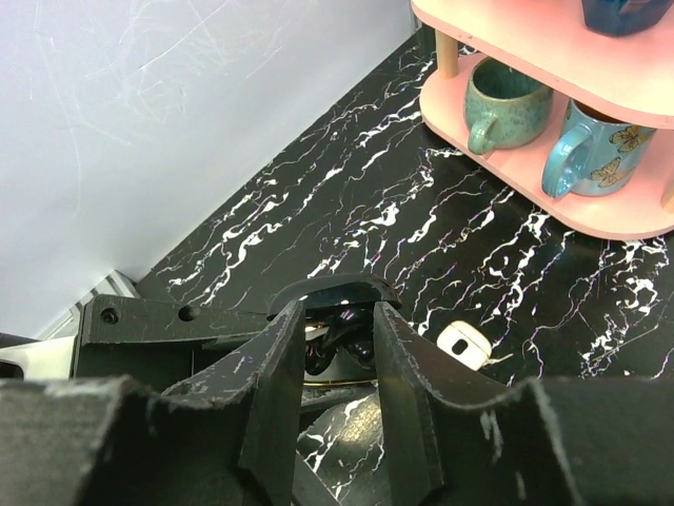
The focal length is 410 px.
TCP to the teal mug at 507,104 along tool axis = 352 mm
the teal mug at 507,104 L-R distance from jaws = 192 mm right
